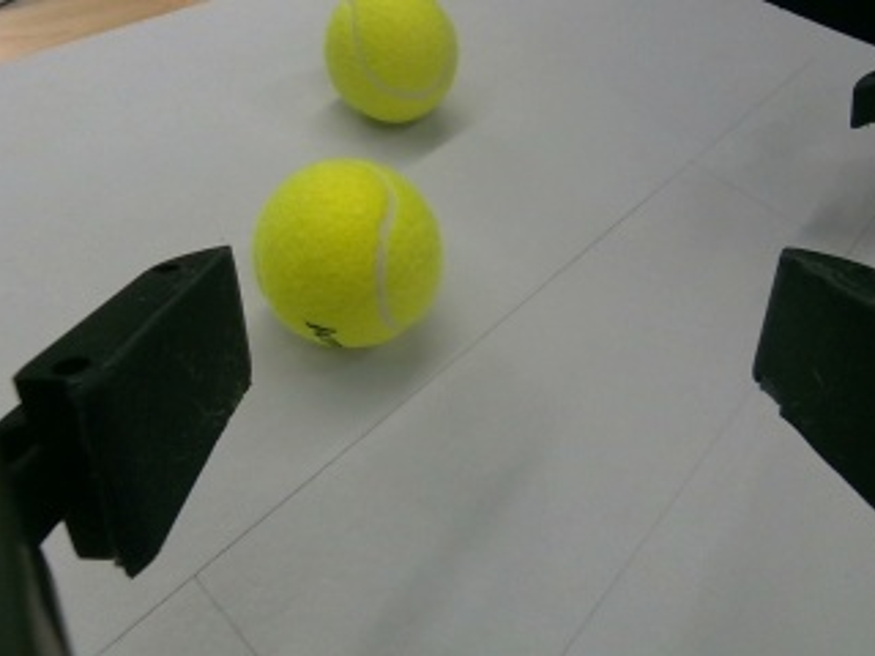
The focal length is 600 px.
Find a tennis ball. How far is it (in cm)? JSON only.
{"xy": [345, 228], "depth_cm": 18.2}
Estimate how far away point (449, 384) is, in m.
0.223
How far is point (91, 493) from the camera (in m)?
0.066
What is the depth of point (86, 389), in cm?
6.2
